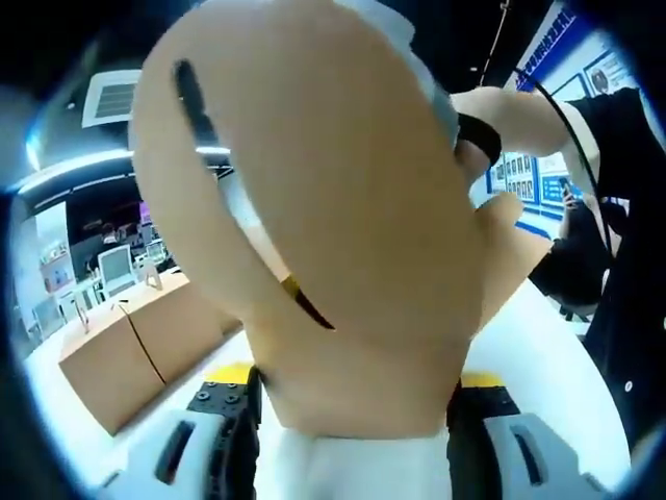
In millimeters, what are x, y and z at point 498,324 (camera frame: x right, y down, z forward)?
(155, 59, 184)

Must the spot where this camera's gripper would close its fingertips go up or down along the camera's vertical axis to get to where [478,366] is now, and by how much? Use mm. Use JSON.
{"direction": "down", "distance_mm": 29}

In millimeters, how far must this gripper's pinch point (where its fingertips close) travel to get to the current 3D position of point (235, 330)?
182

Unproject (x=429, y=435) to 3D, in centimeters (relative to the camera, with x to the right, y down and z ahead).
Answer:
(4.6, 9.7, 9.3)

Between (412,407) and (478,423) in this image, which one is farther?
(412,407)

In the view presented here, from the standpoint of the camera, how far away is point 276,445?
0.324 feet

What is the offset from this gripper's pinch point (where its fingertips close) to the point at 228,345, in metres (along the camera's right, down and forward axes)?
(-0.133, 0.037, 0.085)

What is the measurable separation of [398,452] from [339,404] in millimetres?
54

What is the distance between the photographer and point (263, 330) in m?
0.075

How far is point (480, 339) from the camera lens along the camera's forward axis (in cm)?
17.2

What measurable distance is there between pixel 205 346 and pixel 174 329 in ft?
0.150

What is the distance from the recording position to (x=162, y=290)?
15.9 cm

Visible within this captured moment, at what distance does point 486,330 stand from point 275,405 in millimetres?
195

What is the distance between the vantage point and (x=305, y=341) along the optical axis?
0.243 ft

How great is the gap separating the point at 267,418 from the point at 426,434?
0.105m

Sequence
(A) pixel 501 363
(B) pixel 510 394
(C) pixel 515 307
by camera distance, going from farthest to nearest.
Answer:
(C) pixel 515 307
(A) pixel 501 363
(B) pixel 510 394

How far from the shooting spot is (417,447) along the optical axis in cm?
9.0

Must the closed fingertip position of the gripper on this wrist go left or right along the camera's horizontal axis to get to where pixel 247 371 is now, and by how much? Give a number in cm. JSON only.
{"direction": "left", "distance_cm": 4.7}

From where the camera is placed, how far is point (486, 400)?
0.064 m

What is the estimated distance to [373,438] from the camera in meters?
0.097

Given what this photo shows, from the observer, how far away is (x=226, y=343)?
0.214 meters

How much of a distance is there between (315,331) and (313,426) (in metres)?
0.072

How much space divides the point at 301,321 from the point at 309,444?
9.5cm

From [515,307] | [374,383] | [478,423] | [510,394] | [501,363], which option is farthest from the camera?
[515,307]

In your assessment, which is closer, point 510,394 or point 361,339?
point 361,339

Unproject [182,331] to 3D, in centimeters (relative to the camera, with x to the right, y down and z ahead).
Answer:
(-16.7, 6.5, 16.7)

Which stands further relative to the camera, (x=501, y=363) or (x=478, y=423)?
(x=501, y=363)
